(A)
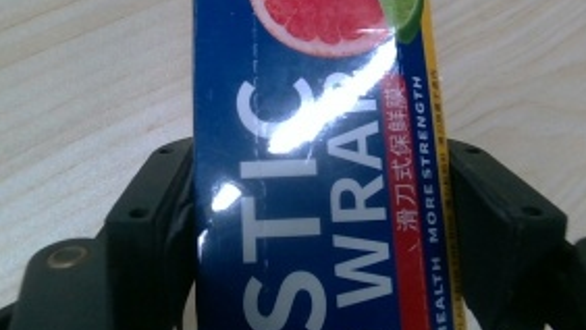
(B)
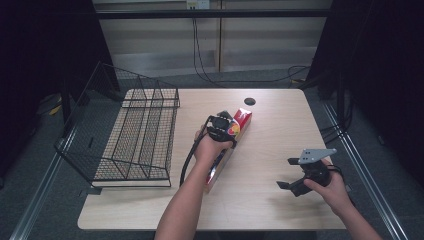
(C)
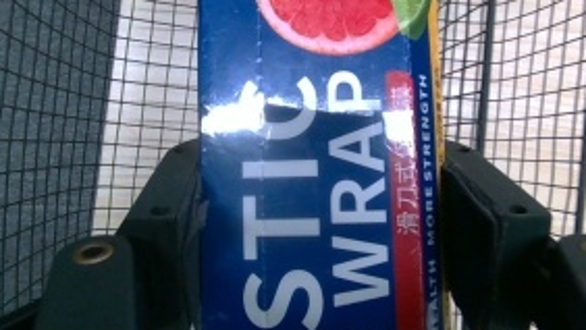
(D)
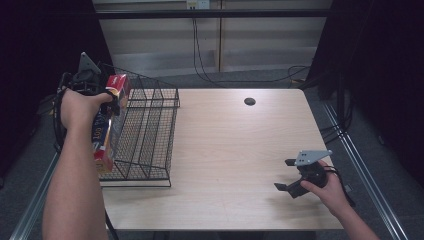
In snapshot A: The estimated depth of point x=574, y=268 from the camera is 6.8 cm.
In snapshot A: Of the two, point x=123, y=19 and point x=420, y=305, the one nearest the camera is point x=420, y=305.
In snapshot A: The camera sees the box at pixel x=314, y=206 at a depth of 7.0 cm.
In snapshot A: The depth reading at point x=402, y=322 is 6.8 cm.
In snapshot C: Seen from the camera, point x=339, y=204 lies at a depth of 8.2 cm.
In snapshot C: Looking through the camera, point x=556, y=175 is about 35.3 cm away.
